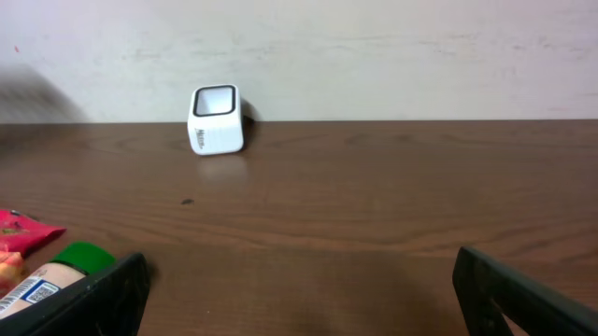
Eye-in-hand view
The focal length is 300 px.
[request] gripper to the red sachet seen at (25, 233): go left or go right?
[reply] left
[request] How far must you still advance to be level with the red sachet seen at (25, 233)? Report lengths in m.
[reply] 0.21
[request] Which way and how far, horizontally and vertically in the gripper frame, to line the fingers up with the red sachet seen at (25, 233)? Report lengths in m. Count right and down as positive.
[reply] (-0.31, 0.14)
